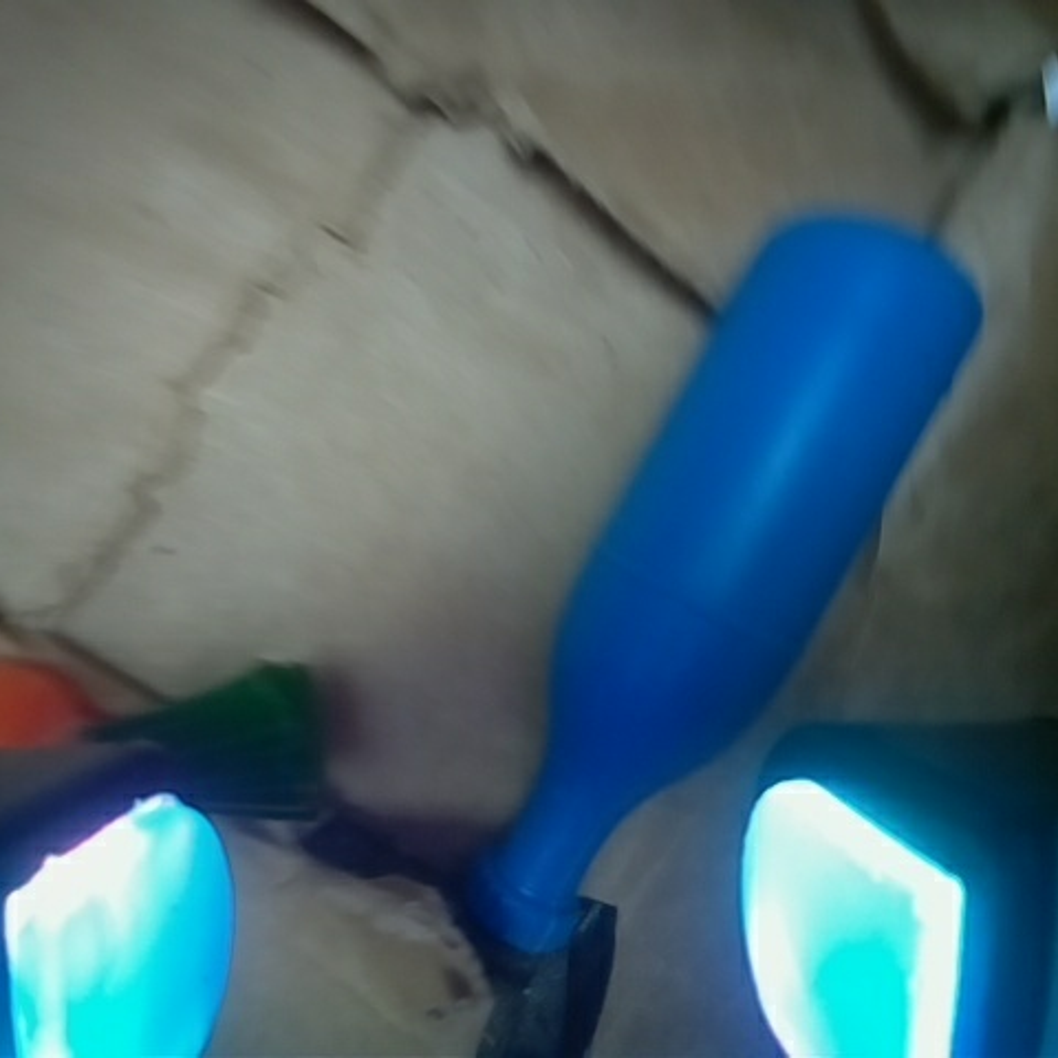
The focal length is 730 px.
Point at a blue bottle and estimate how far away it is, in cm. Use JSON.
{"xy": [741, 523], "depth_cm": 9.3}
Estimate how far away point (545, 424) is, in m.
0.119
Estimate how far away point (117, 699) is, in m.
0.108
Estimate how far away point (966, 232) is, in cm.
11.3
